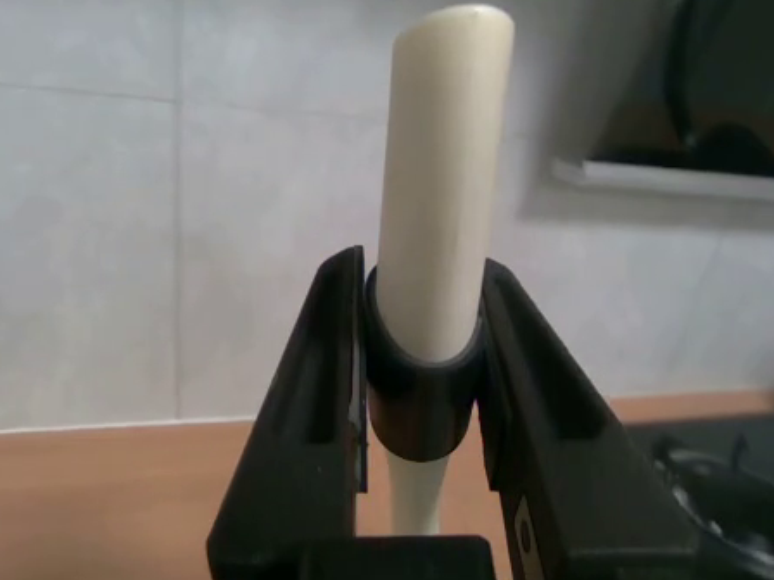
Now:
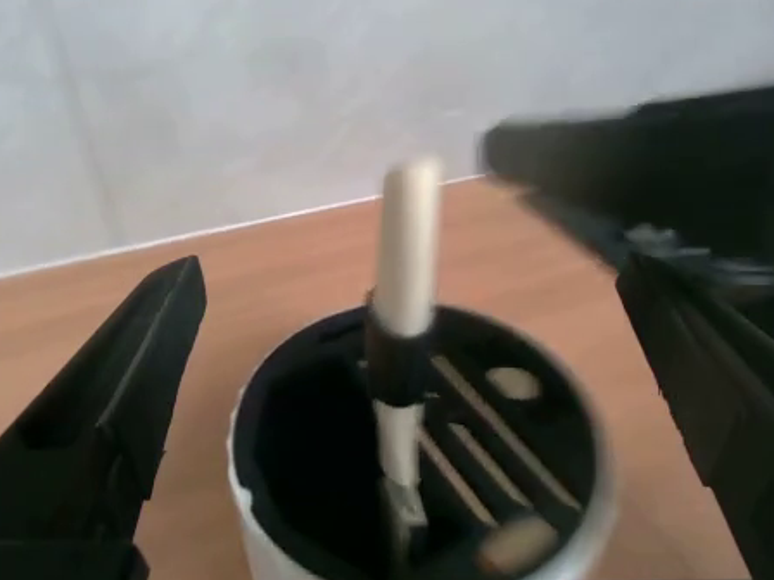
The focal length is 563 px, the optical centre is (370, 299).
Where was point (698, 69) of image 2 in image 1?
[714, 328]
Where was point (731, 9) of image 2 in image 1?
[745, 282]
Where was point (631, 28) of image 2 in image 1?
[652, 288]
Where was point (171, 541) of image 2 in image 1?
out of view
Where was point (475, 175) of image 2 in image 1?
hidden
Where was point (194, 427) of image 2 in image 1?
out of view
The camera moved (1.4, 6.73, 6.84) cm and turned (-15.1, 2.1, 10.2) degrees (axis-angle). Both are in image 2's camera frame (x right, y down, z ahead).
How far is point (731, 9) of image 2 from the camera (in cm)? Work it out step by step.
Match in image 1: (745, 282)
Lens distortion: too large to triangulate
Depth ≈ 90.3 cm
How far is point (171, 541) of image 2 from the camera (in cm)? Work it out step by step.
Match in image 1: out of view, so can't triangulate
Depth ≈ 36.6 cm
